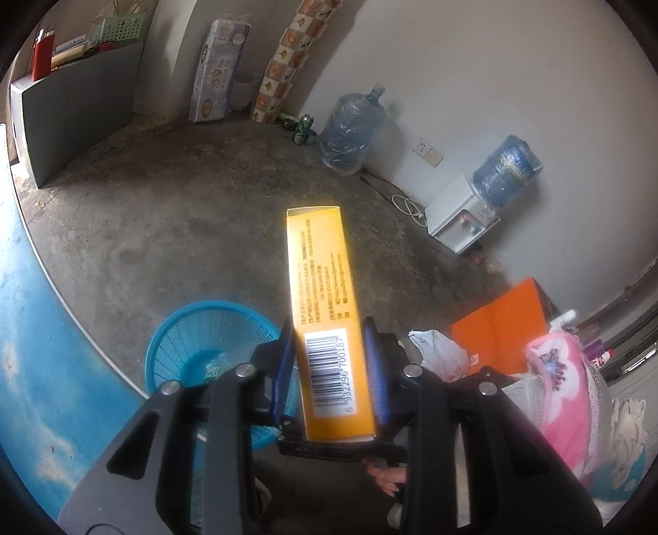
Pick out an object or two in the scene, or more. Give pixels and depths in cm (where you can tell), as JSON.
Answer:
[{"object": "grey cabinet", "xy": [74, 95]}, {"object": "orange box", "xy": [506, 321], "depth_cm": 68.6}, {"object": "yellow carton", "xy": [325, 296], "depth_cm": 11.1}, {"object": "white dispenser", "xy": [461, 218], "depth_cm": 115.8}, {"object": "blue mesh trash basket", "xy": [185, 333]}]

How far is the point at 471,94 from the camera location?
0.910m

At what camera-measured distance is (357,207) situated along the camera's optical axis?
1.084 m

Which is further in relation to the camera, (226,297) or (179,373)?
(226,297)

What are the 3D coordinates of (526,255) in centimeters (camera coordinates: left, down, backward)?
(-139.8, -5.4, -140.5)

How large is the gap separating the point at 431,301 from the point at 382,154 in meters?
0.821

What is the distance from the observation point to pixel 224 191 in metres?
0.780

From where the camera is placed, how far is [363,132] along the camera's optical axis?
103.0 centimetres

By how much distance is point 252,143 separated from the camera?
0.999m

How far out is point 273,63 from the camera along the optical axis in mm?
893

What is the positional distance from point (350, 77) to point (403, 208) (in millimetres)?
757

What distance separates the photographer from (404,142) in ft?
3.933

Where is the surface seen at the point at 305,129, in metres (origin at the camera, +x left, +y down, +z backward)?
(0.120, -0.644, -1.095)

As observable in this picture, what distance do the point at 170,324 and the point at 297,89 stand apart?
1304 mm

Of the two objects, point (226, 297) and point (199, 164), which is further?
point (199, 164)

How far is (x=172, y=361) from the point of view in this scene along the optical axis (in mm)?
358

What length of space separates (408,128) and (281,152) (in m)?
0.667

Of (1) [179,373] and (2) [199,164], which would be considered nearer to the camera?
(1) [179,373]
